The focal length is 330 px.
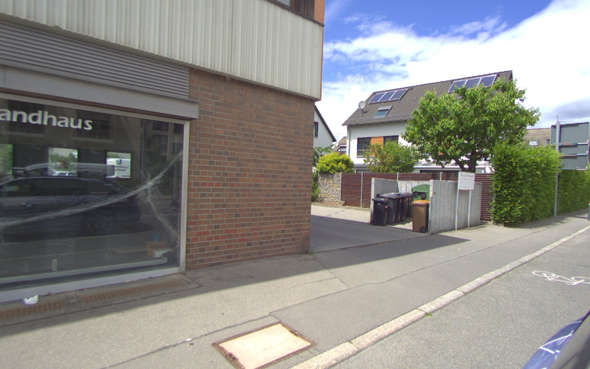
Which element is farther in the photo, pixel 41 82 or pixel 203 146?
pixel 203 146

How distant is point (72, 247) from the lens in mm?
5815

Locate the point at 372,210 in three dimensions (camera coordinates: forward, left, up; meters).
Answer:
(11.70, -2.77, -0.89)

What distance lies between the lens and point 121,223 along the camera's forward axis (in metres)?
9.08

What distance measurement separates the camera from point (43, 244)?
5931 millimetres

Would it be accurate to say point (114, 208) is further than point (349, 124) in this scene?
No

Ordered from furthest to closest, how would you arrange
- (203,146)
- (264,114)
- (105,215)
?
(105,215), (264,114), (203,146)

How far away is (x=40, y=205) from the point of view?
12.1 meters

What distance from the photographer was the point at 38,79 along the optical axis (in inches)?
136

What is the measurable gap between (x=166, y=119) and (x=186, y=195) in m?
1.11

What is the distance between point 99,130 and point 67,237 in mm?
8147

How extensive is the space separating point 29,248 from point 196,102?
410 cm

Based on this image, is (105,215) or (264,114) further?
(105,215)

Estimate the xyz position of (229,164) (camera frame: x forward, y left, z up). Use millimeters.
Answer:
(5352, 1079, 316)

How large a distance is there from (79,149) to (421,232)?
1322cm

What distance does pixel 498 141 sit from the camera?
12482 mm

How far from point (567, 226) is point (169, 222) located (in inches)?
586

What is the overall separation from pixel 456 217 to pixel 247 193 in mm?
8266

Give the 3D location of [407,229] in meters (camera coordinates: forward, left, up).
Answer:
(10.38, -3.56, -1.36)

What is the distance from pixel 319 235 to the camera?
8.56 metres

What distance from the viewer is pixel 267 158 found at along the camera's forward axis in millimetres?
5856

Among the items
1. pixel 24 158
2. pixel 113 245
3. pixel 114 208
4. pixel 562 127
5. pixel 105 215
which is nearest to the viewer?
pixel 113 245

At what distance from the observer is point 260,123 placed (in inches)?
226
